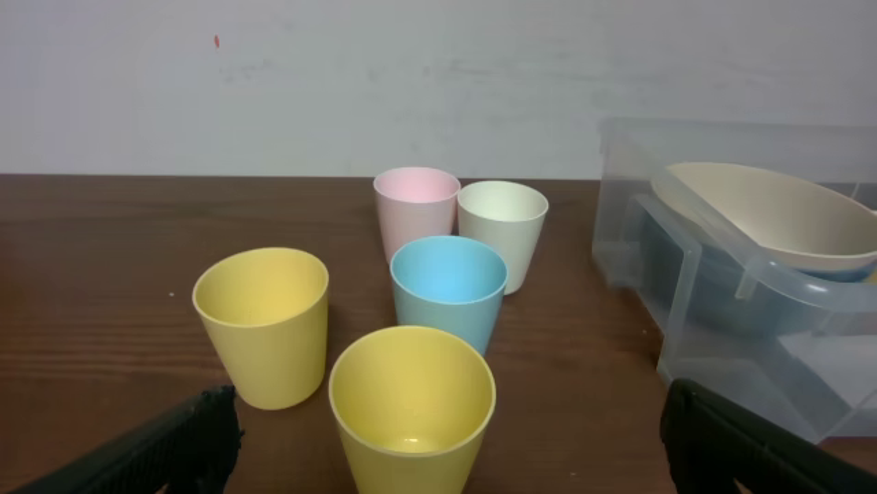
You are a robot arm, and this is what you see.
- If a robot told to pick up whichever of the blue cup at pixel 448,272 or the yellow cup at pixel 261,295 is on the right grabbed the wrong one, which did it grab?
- The yellow cup.
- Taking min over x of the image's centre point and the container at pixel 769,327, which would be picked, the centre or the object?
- The centre.
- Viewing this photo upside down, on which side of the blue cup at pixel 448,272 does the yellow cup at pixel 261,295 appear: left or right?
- Right.
